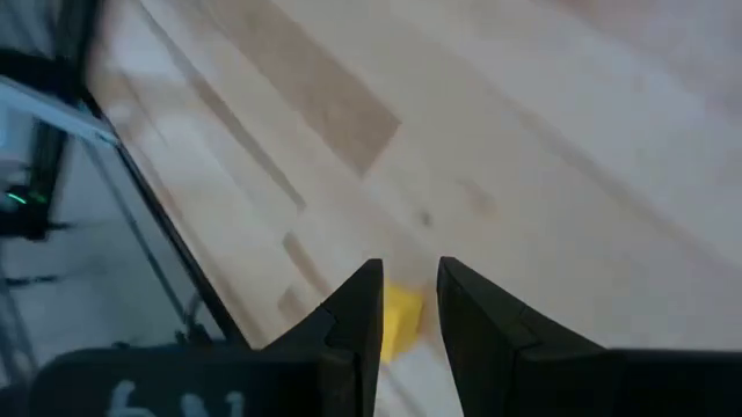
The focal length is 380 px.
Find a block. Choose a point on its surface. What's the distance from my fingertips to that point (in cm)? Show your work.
Where the fingertips would meet: at (411, 275), depth: about 10.9 cm
Block: at (401, 321), depth: about 21.2 cm
Forward = object depth - fingertip depth = 21.2 - 10.9 = 10.3 cm
Right of the fingertips: about 0.5 cm
Down from the fingertips: about 4.4 cm
Distance = sqrt(forward^2 + right^2 + down^2) = sqrt(10.3^2 + 0.5^2 + 4.4^2) = 11.2 cm
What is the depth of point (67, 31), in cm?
45.9
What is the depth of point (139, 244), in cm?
43.7
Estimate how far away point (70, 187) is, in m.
0.56
